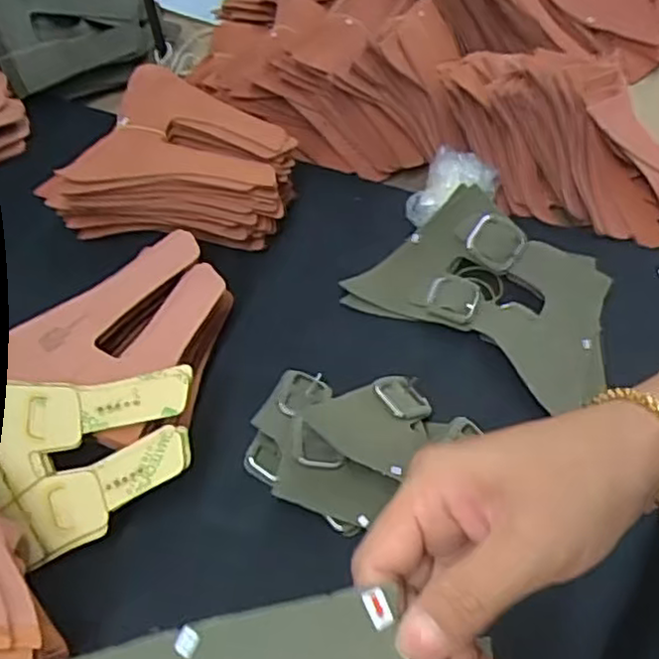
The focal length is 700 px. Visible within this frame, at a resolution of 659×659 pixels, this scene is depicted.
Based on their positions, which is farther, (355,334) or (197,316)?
(355,334)

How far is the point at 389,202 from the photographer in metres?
0.686

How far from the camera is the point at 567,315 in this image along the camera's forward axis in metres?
0.627

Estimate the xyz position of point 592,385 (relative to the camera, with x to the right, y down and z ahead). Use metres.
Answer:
(0.227, 0.048, 0.607)

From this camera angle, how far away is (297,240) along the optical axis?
666 mm

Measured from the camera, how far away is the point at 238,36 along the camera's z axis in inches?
33.05

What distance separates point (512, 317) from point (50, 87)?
548mm

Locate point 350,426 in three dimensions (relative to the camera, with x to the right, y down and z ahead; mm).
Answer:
(16, 75, 542)

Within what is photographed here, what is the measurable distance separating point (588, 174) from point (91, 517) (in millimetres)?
527

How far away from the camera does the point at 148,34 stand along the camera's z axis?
790 millimetres

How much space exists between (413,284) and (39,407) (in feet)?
1.089

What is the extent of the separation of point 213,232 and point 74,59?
0.291 m

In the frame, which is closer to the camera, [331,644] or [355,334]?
[331,644]

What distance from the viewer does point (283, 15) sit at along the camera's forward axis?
0.799 m

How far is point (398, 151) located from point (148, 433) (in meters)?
0.399

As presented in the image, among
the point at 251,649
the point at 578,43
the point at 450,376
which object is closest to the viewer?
the point at 251,649

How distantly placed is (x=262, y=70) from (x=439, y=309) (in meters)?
0.298

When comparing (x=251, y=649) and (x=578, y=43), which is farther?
(x=578, y=43)

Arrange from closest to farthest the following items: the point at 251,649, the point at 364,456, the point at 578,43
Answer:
the point at 251,649
the point at 364,456
the point at 578,43

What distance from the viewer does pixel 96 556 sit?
0.543 metres

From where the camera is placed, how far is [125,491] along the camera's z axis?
0.511 metres

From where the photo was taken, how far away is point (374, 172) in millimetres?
742

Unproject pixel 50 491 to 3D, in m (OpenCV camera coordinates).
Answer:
(-0.207, 0.120, 0.521)
